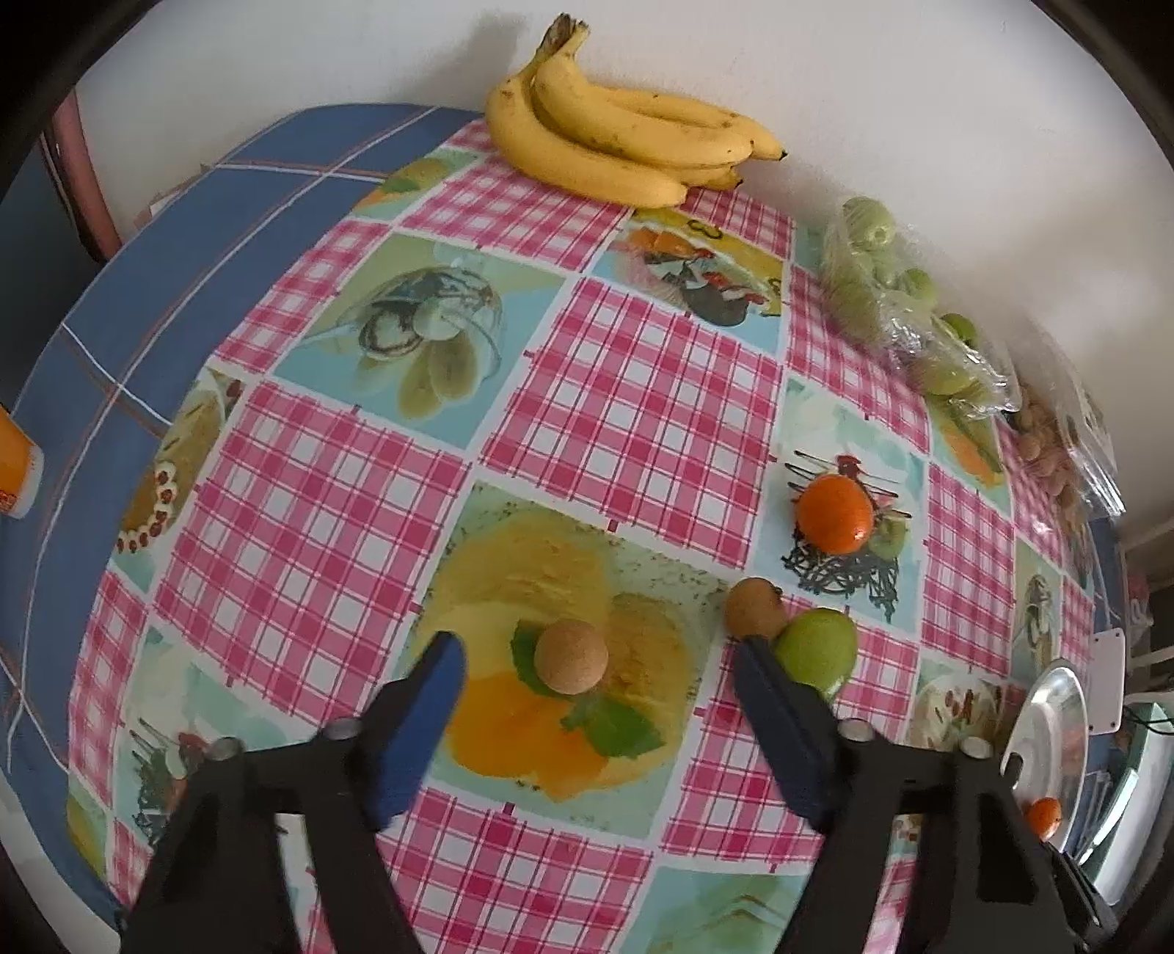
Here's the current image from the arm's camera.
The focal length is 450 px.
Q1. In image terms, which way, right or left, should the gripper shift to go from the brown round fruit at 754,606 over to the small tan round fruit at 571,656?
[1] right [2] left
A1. 2

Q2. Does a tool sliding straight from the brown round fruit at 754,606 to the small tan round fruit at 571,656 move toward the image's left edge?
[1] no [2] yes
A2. 2

